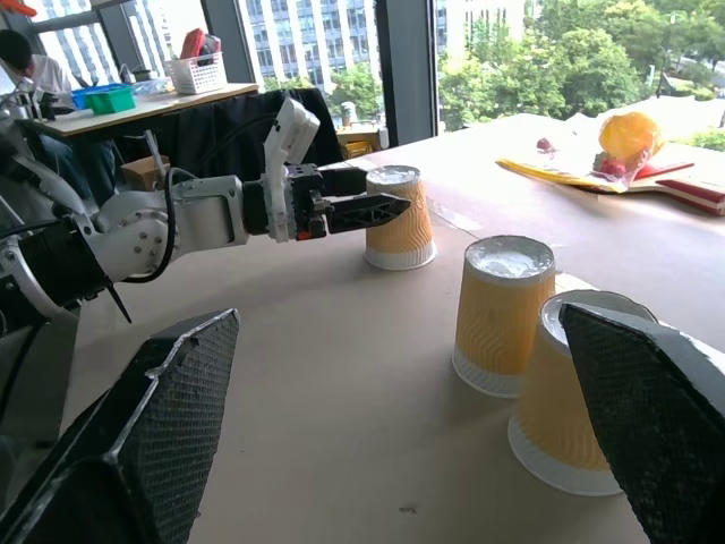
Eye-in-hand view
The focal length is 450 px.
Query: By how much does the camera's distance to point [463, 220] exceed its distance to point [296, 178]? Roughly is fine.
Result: Roughly 15cm.
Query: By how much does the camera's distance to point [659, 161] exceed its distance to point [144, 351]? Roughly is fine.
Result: Roughly 46cm.
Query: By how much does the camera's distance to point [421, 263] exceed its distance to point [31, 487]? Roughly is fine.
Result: Roughly 38cm.
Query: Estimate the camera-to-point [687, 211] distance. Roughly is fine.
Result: Roughly 46cm.
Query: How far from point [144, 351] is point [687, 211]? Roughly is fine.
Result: Roughly 55cm.
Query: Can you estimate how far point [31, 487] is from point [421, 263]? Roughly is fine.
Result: Roughly 40cm.
